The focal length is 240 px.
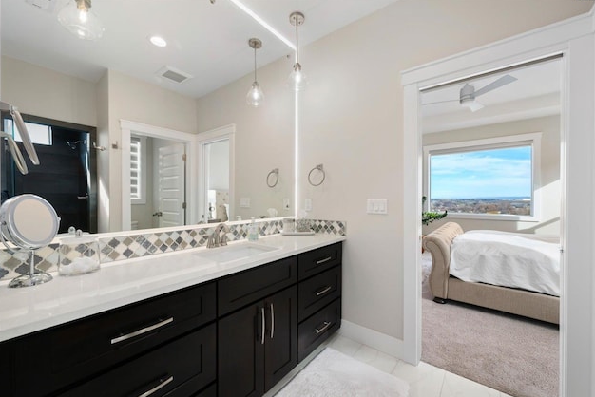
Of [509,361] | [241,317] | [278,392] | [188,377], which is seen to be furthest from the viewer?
[509,361]

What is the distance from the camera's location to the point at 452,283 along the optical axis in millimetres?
2784

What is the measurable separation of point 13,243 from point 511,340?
3319 mm

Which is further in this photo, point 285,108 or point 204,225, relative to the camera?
point 285,108

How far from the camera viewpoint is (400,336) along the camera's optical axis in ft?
6.10

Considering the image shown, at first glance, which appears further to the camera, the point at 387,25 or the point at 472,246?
the point at 472,246

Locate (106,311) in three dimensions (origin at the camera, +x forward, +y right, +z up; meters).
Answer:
(0.81, -0.63, -0.37)

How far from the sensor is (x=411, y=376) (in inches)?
65.9

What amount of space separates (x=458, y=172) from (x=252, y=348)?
18.1 feet

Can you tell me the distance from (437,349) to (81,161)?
273 cm

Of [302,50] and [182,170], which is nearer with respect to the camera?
[182,170]

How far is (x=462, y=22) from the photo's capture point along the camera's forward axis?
5.26 ft

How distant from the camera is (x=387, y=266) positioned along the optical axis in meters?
1.92

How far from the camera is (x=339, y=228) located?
218 centimetres

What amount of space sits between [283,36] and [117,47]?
142 cm

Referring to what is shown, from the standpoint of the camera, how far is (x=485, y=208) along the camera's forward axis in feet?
15.8

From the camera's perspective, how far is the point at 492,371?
172cm

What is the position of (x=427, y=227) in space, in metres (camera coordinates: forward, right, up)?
(5.51, 2.96, -0.66)

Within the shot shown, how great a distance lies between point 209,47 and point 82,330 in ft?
6.05

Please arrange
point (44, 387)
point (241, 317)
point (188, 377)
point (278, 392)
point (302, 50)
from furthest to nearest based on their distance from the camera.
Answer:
point (302, 50) → point (278, 392) → point (241, 317) → point (188, 377) → point (44, 387)

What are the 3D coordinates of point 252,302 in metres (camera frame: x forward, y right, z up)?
(1.30, -0.24, -0.56)

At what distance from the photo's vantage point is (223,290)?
1159 mm

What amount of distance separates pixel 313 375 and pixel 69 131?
79.4 inches
